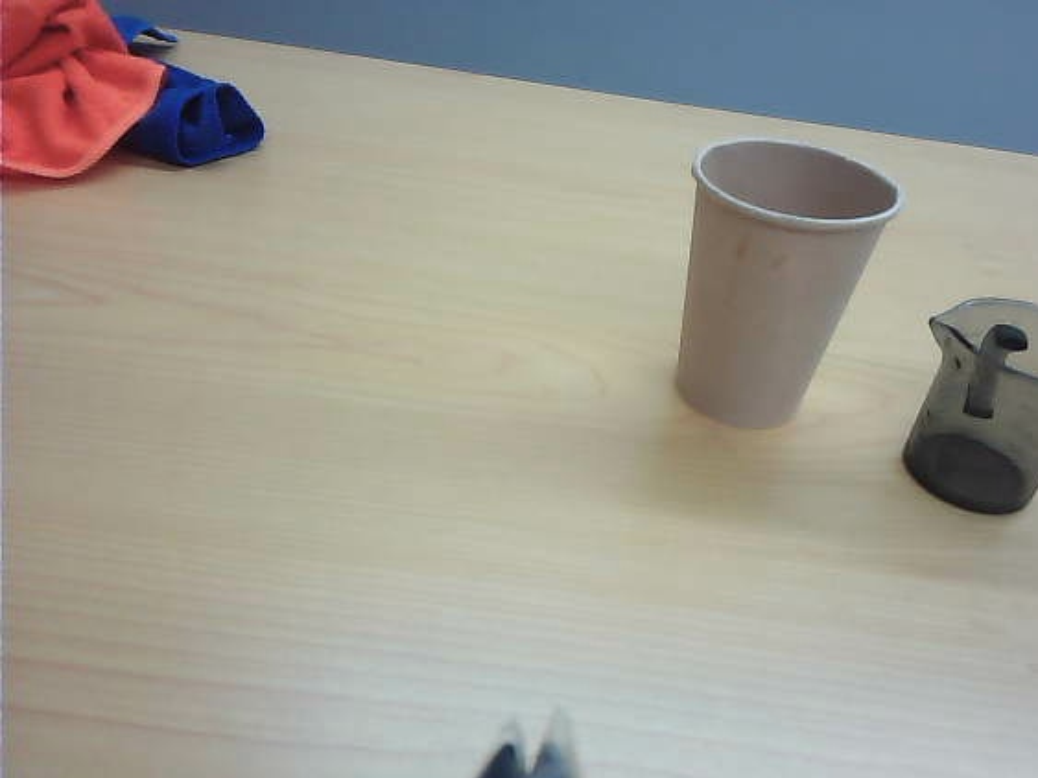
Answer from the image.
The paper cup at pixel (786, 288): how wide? 0.062 m
